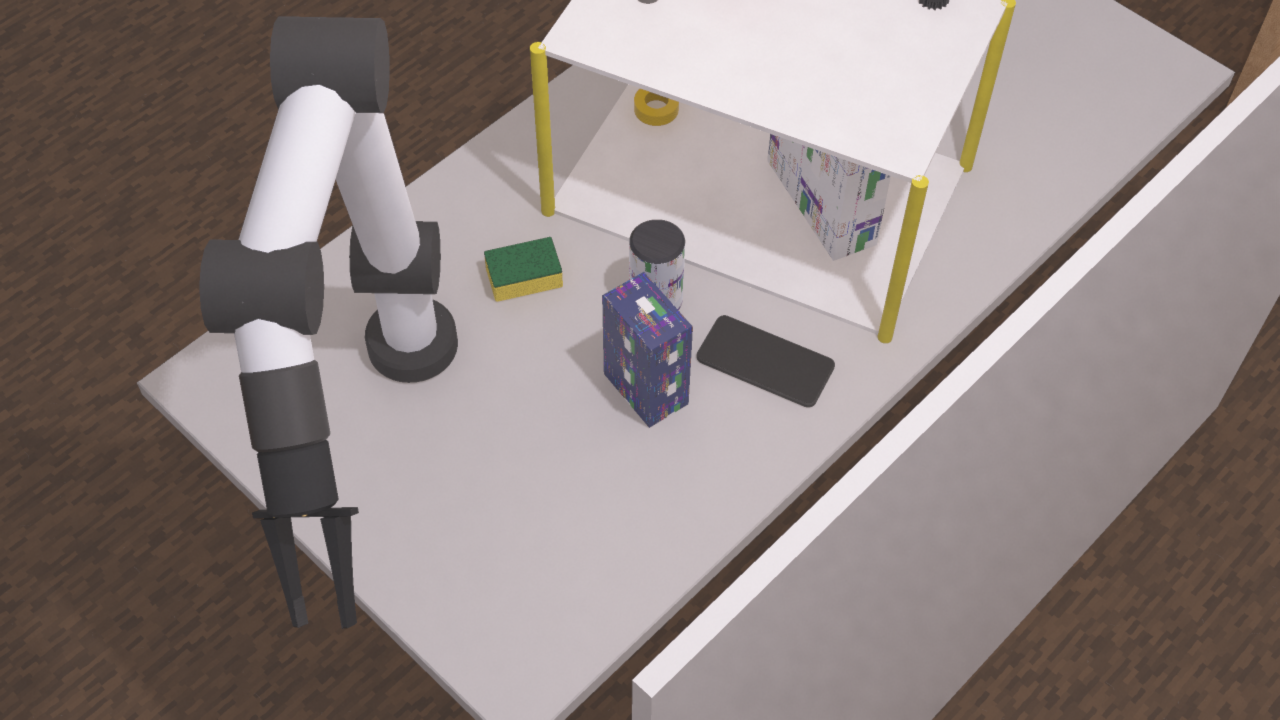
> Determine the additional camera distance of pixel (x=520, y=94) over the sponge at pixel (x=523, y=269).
1.10 m.
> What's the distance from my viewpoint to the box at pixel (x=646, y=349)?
1.79 m.
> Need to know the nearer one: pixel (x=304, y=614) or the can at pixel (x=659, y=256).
Pixel (x=304, y=614).
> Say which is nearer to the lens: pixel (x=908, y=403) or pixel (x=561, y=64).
Pixel (x=908, y=403).
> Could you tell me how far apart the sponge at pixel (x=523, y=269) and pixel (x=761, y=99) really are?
0.38 m.
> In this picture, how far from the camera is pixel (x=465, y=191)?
2.12 m.
